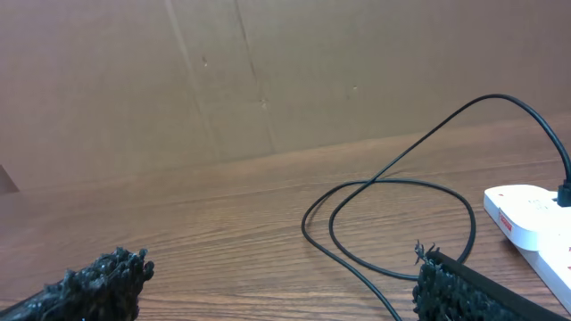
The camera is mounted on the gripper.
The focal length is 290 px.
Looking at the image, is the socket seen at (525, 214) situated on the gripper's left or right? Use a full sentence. The side of the gripper that the socket seen at (525, 214) is on is the right.
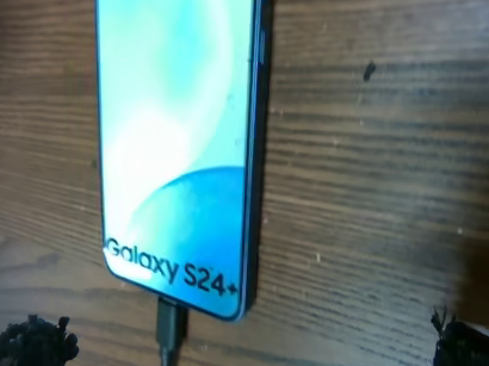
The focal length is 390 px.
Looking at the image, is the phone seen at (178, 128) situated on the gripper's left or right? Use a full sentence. The side of the gripper that the phone seen at (178, 128) is on is the left.
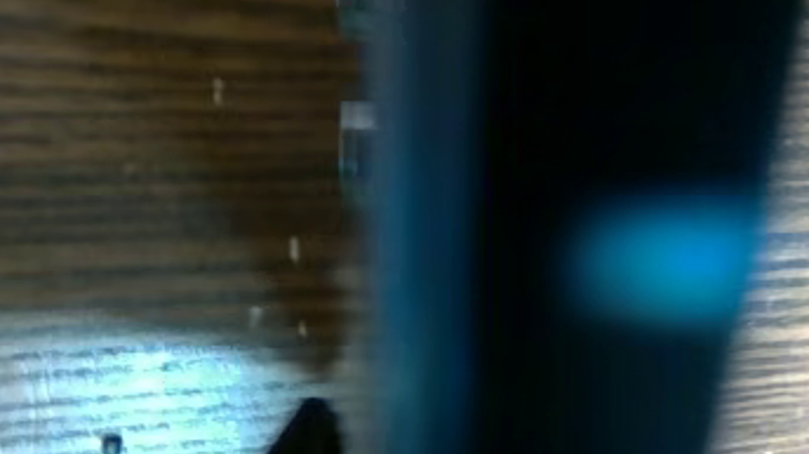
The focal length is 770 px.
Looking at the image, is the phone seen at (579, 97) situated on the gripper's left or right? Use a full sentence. The side of the gripper that the phone seen at (579, 97) is on is the right.
